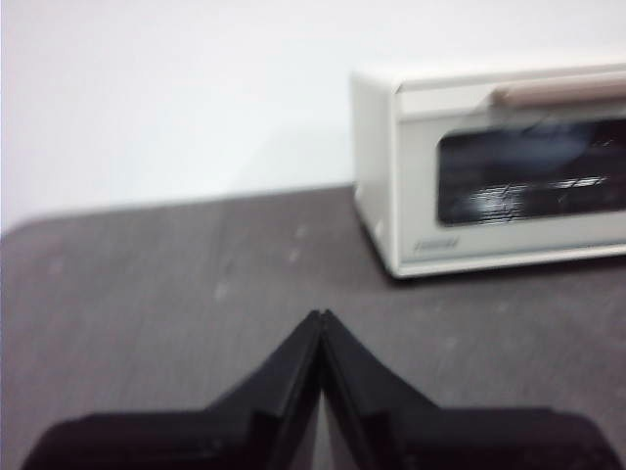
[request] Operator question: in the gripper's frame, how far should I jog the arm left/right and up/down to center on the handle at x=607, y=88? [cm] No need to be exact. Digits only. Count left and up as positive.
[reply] [-22, 6]
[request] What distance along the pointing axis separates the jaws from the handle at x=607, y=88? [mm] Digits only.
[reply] 251
